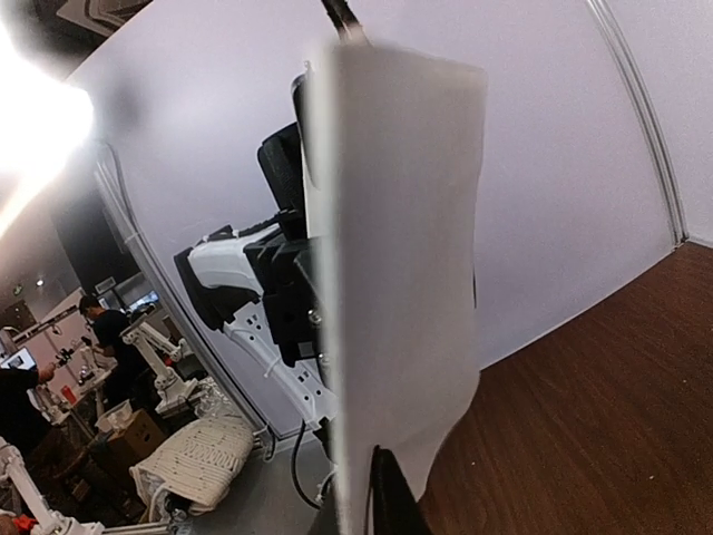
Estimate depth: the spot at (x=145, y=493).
64.4 cm
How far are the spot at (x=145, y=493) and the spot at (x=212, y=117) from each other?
80.3 cm
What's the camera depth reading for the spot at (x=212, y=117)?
59.4 cm
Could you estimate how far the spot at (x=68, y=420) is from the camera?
226.9 cm
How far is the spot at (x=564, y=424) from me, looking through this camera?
43.3 cm
